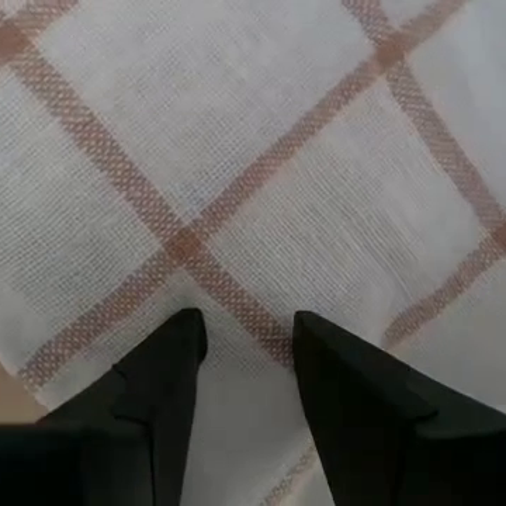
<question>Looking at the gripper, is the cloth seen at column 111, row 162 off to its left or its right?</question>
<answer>left</answer>
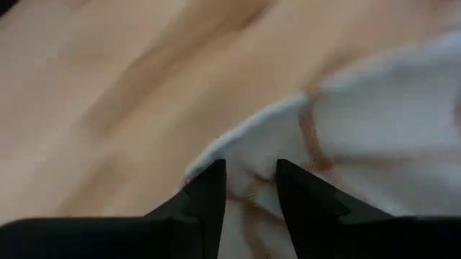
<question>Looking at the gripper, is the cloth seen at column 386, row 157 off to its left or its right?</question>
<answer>right</answer>
